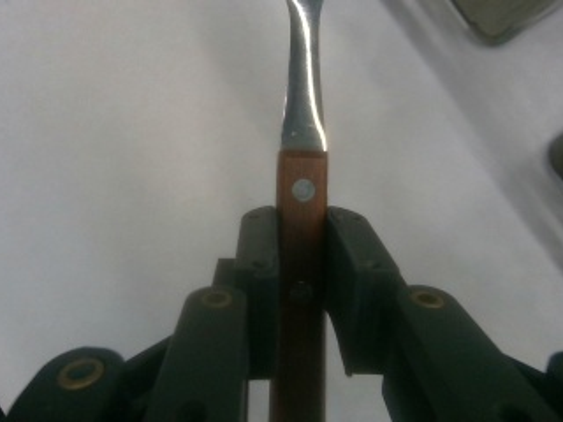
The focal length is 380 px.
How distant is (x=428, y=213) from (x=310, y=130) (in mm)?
93

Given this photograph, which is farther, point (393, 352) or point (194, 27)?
point (194, 27)

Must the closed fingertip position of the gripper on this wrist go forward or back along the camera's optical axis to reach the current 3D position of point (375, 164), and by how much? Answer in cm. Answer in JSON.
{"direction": "forward", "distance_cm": 4.8}

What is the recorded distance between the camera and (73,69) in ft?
0.53

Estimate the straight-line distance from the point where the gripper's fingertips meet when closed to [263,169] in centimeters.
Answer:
5.4

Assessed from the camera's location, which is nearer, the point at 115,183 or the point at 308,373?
the point at 308,373

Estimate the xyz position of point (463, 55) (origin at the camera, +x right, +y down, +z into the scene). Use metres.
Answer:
(0.078, -0.067, 0.166)

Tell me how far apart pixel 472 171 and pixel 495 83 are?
4.0cm

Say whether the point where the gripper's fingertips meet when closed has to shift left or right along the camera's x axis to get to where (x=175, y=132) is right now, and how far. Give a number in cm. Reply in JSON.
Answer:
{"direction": "left", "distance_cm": 4.9}

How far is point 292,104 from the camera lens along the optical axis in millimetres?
87

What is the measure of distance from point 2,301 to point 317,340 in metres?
0.14

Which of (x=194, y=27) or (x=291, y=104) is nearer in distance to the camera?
(x=291, y=104)

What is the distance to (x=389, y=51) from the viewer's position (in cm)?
16.5

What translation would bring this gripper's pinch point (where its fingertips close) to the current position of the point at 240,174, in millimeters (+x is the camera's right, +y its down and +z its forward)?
(-22, -22, 46)

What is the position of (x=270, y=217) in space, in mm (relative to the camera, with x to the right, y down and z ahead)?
(-3, 1, 89)

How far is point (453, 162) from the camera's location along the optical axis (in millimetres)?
162

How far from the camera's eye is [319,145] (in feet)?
0.29

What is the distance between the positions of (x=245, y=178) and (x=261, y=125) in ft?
0.08

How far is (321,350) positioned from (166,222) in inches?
3.62

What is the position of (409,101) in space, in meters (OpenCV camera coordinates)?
(0.054, -0.047, 0.164)

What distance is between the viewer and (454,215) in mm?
160

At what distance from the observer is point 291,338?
0.09 metres

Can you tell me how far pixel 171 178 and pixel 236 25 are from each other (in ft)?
0.24

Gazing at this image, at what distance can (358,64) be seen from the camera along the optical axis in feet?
0.54

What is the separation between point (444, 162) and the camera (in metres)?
0.16
